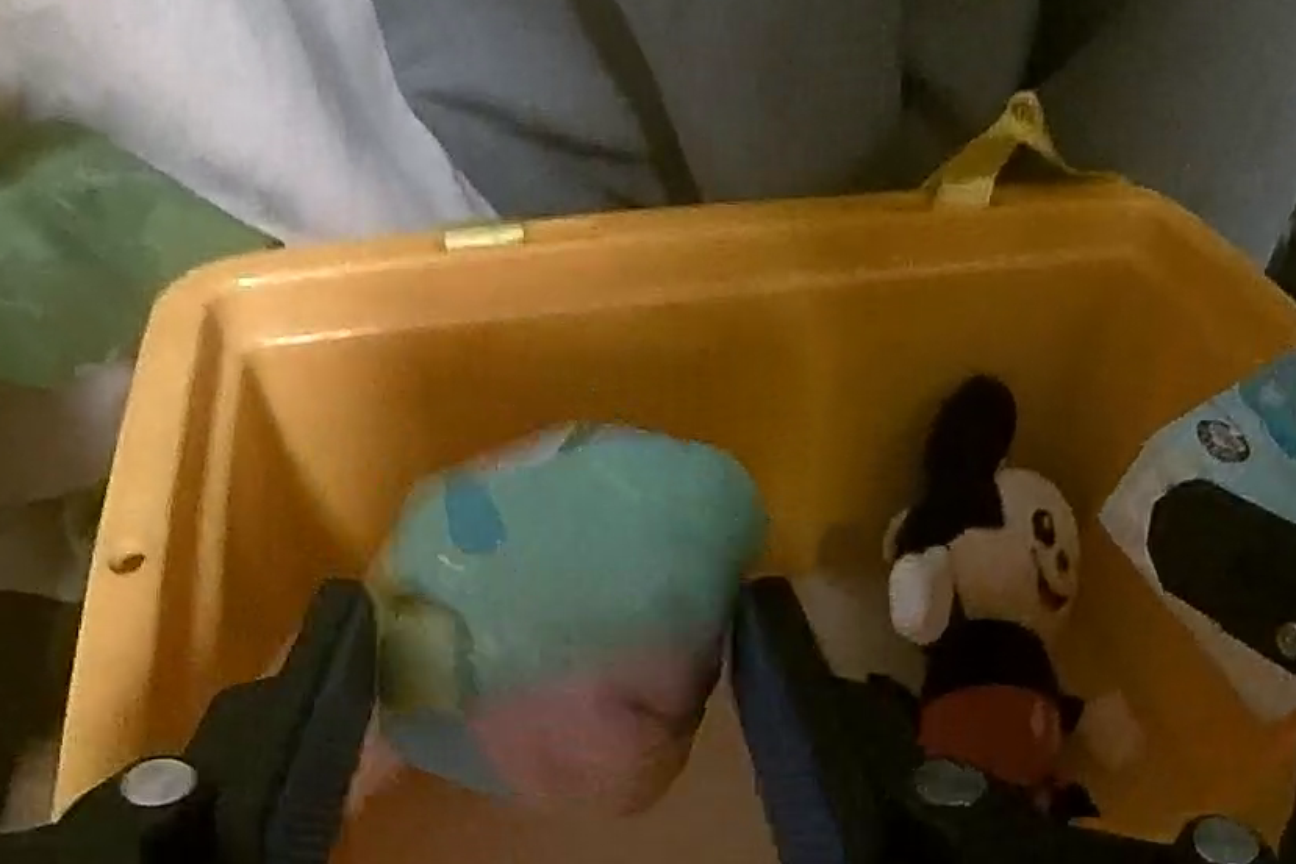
Towing the pastel plush toy located at (565, 625) and the Mickey Mouse plush located at (996, 592) away from the lens together, is the pastel plush toy located at (565, 625) the trailing one?
yes
Would choosing the Mickey Mouse plush located at (996, 592) be an error if the request was for whichever of the Mickey Mouse plush located at (996, 592) and the pastel plush toy located at (565, 625) is further left in the image?
yes
Suppose the robot picks up the Mickey Mouse plush located at (996, 592), then the pastel plush toy located at (565, 625). Which way does its hand move between the picks, left or right?
left
